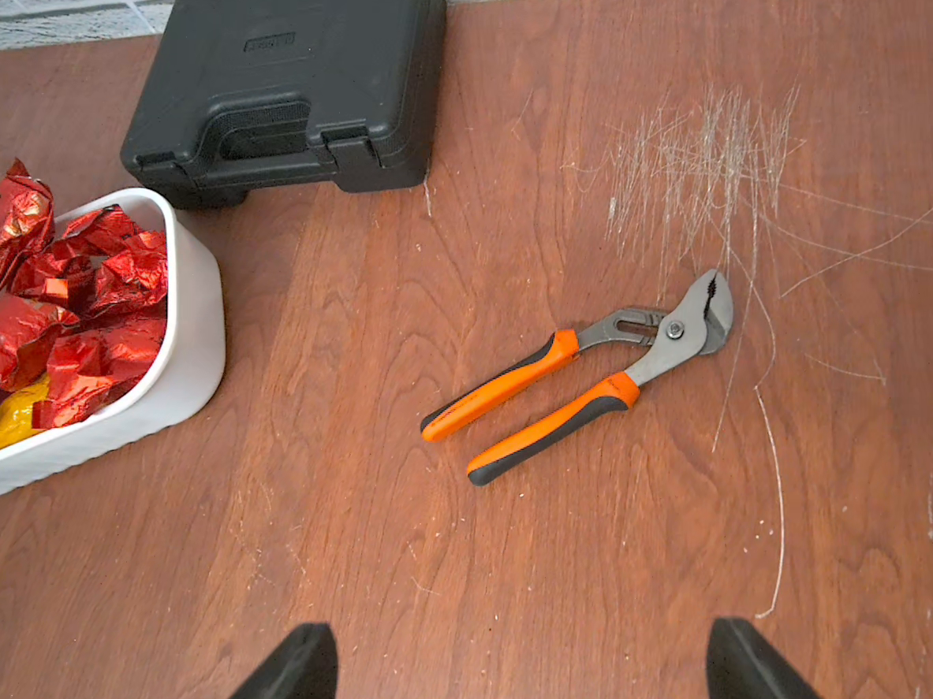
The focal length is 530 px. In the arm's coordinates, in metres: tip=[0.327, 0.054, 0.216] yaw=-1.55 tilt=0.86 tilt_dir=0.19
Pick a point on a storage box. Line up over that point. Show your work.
Storage box: pixel (299, 60)
Spot straight below the gripper: (603, 605)
Error right in the picture ≈ -0.200 m
Error up in the picture ≈ 0.339 m
Picture right, in the arm's axes = (cos(yaw), sin(yaw)) = (cos(-1.55), sin(-1.55)) = (0.021, -1.000)
Picture up, in the arm's axes = (-sin(yaw), cos(yaw)) = (1.000, 0.021)
Move = error right × picture right + error up × picture up = -0.200 × (0.021, -1.000) + 0.339 × (1.000, 0.021) = (0.335, 0.207) m
Goal = tip + move = (0.327, 0.054) + (0.335, 0.207) = (0.662, 0.261) m
Length of the move = √(0.335² + 0.207²) = 0.394 m
Already lined up (within 0.02 m)? 0.394 ≥ 0.02, so no
